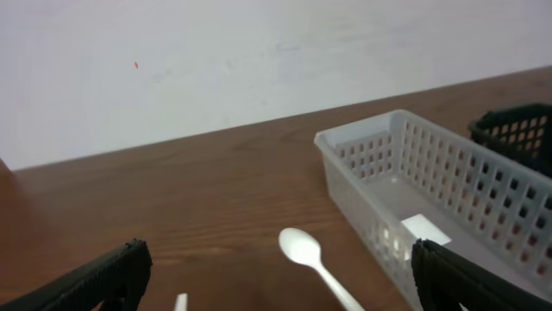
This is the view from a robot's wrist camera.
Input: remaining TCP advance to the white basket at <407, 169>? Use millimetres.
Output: approximately 258mm
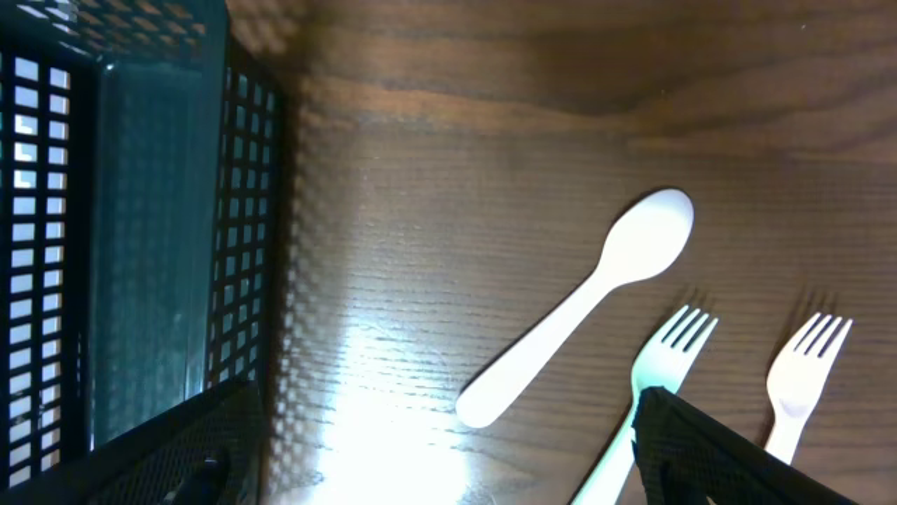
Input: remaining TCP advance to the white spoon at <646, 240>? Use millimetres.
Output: approximately 136mm
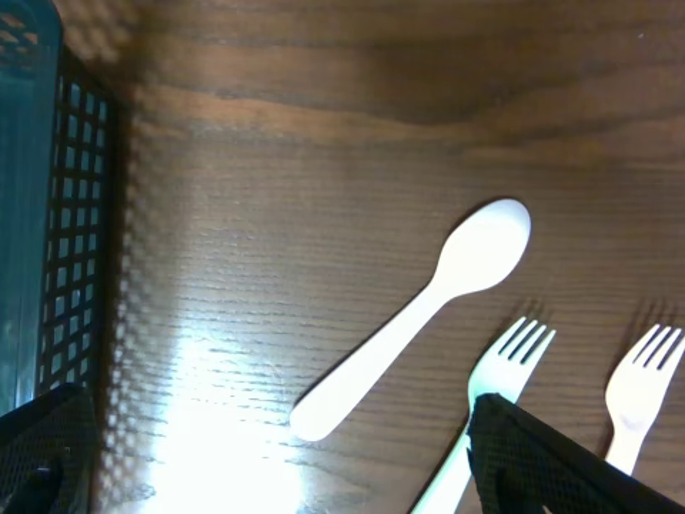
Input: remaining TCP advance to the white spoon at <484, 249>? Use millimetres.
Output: approximately 136mm
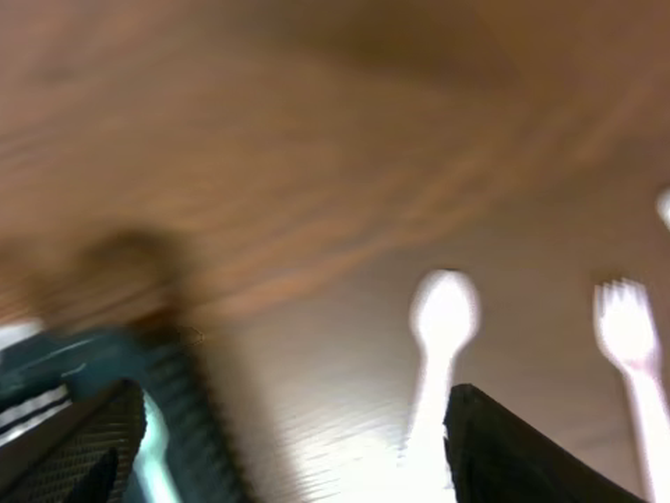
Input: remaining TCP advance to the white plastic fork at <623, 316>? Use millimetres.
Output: approximately 166mm
